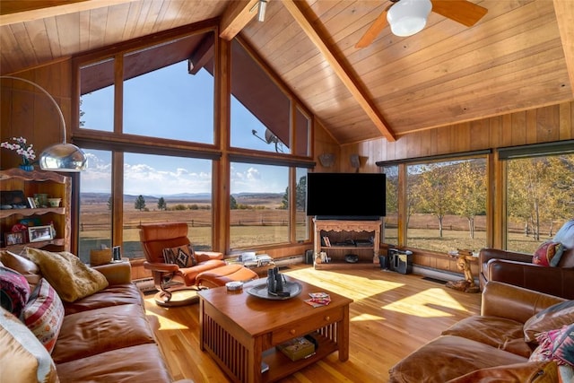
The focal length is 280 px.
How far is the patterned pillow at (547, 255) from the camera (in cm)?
259.8
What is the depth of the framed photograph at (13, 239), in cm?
283.4
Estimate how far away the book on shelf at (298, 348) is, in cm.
214.5
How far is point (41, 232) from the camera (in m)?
2.982
